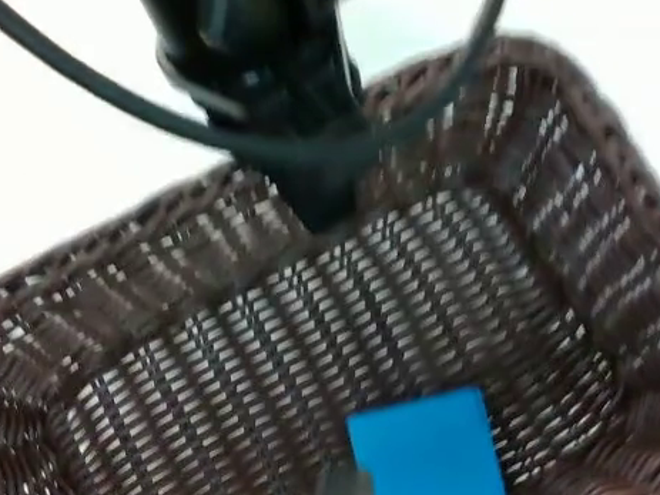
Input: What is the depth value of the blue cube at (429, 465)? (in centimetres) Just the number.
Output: 40.5
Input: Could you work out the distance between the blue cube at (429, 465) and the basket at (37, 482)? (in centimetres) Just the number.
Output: 18.9
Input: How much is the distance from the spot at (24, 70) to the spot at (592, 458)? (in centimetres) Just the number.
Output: 39.8
